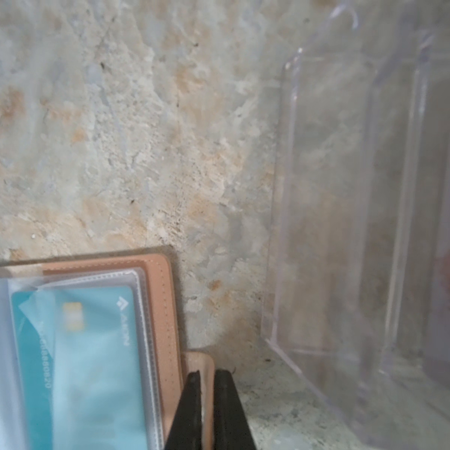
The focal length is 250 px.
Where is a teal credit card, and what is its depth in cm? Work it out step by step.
Position in the image: (75, 329)
Edge pixels: (21, 376), (139, 365)
Apparent size = √((139 − 21)² + (376 − 365)²) = 119 px
Physical size ≈ 5.6 cm
Depth = focal length × physical size / apparent size = 250 × 5.6 / 119 = 11.8 cm
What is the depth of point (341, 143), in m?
0.097
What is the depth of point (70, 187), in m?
0.114
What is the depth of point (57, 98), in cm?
11.2
